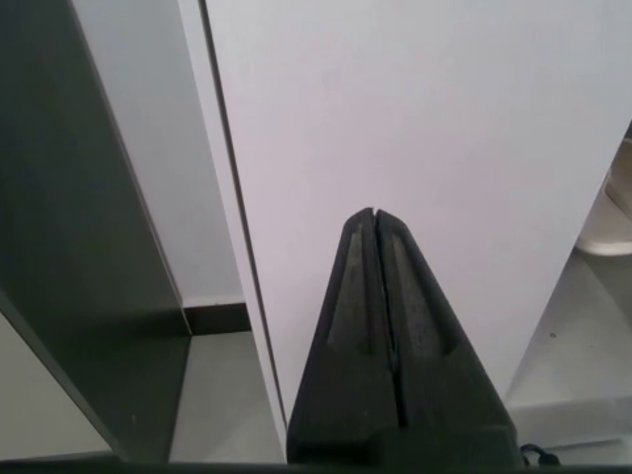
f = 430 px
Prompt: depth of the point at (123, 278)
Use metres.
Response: Close to 0.493 m.

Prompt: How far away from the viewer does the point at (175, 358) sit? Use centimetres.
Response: The camera is 63.6 cm from the point at (175, 358).

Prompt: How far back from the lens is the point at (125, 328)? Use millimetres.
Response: Approximately 486 mm.

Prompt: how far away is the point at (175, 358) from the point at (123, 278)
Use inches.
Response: My estimate is 7.7 in.

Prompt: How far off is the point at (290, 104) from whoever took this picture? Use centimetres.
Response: 22.6 cm.

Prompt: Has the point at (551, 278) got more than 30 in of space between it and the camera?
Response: No

